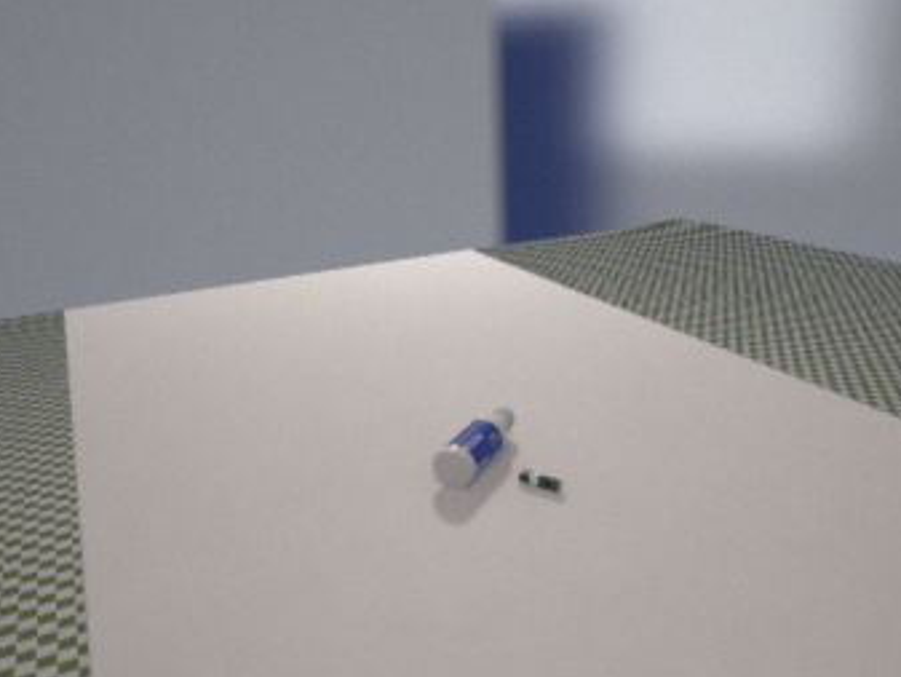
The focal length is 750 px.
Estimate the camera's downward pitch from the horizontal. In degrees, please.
19
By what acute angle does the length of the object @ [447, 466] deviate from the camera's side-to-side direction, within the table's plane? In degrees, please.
62
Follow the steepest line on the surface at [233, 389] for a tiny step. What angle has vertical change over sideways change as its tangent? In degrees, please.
0
